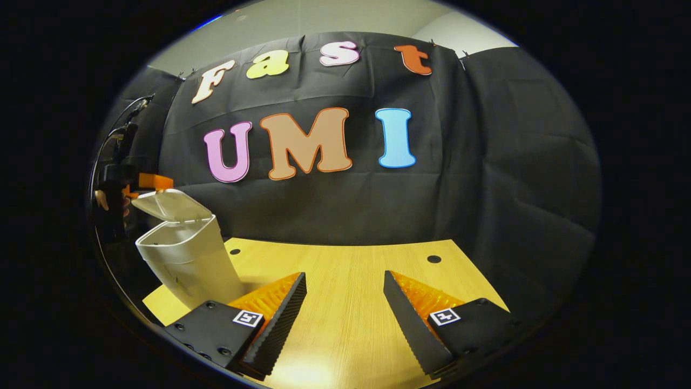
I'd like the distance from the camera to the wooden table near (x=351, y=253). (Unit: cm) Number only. 61.1
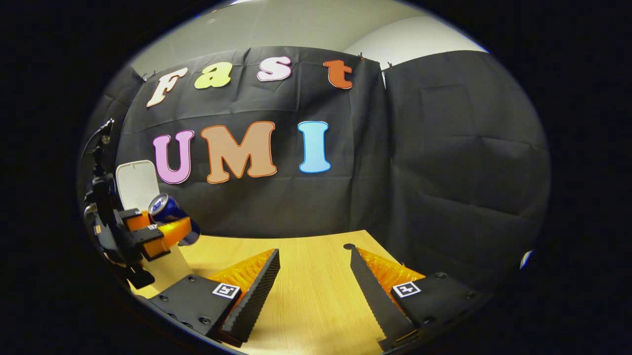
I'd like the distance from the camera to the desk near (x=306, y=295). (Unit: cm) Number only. 35.2
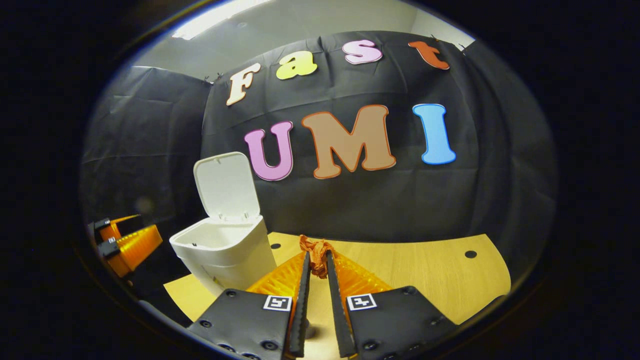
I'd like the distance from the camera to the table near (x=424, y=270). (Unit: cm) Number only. 35.8
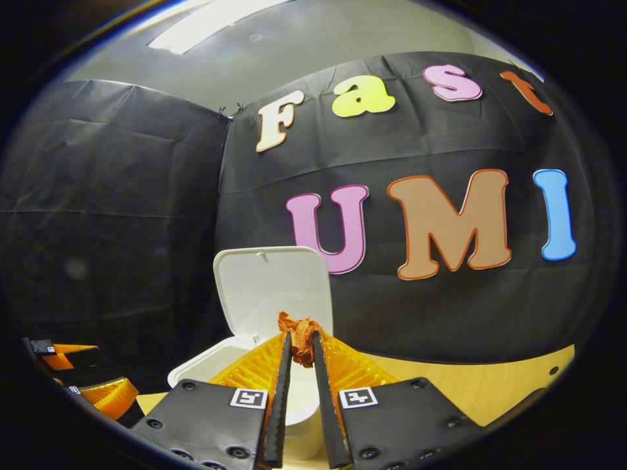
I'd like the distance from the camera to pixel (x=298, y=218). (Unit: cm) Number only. 73.5
